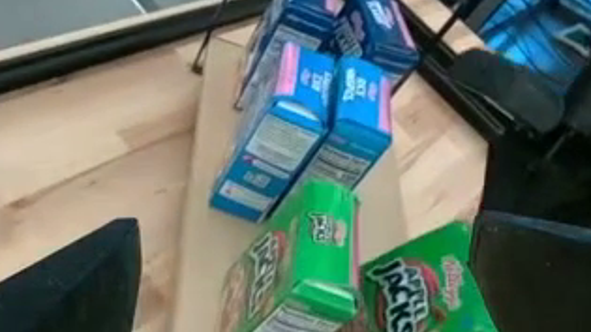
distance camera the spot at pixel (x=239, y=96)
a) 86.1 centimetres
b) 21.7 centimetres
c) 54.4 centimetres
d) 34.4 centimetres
c
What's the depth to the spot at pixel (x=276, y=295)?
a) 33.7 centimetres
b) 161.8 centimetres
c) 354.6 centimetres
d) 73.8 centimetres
a
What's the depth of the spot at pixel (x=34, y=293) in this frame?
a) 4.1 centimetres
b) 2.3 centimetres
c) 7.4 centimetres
c
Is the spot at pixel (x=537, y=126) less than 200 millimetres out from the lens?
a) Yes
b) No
b
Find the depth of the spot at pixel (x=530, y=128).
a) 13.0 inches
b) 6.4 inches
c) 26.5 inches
a
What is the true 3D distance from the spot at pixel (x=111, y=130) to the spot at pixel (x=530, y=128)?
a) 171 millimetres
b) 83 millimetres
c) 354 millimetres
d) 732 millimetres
c
